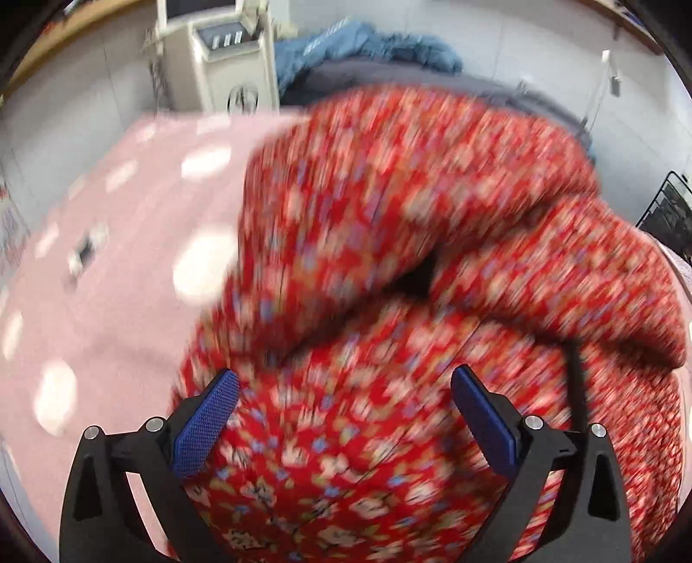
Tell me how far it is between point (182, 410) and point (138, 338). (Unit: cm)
15.6 cm
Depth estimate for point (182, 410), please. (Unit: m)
I'd estimate 0.073 m.
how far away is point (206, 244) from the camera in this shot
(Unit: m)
Estimated at 0.234 m.
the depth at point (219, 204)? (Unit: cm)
The depth is 26.8 cm.
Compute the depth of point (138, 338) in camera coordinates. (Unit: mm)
The camera is 175 mm from point (138, 338).
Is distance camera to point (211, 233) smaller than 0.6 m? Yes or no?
Yes
